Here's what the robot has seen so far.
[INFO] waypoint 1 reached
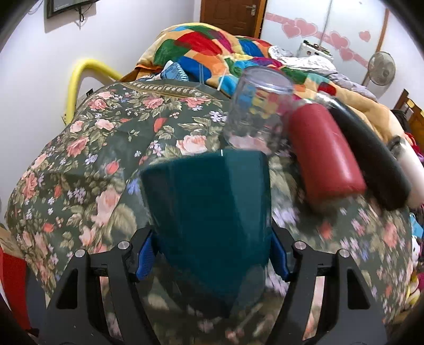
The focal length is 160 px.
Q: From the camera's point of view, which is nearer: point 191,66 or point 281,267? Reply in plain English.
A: I'd say point 281,267.
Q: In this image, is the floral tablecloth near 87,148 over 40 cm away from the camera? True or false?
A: false
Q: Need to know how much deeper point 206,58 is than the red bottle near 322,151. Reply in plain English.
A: By about 30.4 cm.
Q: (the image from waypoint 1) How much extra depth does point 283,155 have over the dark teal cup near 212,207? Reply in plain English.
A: 11.5 cm behind.
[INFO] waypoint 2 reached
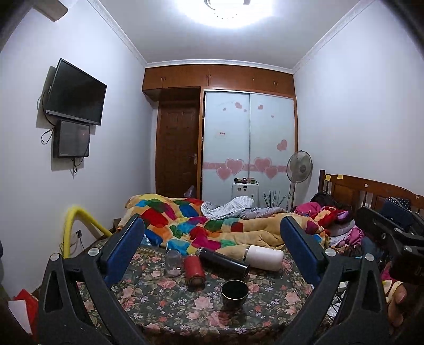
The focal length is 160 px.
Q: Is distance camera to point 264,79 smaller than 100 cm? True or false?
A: false
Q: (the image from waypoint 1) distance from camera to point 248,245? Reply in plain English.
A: Estimated at 6.7 cm.
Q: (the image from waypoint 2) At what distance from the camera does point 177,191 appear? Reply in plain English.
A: I'd say 305.0 cm.
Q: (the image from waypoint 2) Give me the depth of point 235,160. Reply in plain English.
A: Point 235,160 sits about 240.2 cm away.
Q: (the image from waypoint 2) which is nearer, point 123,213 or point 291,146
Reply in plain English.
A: Point 123,213, I think.
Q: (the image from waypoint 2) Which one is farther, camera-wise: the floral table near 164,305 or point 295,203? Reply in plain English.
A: The farther one is point 295,203.
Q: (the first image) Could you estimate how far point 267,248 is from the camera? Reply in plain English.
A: 7.7 cm or so.
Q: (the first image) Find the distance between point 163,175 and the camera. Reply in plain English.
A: 7.0 cm from the camera.
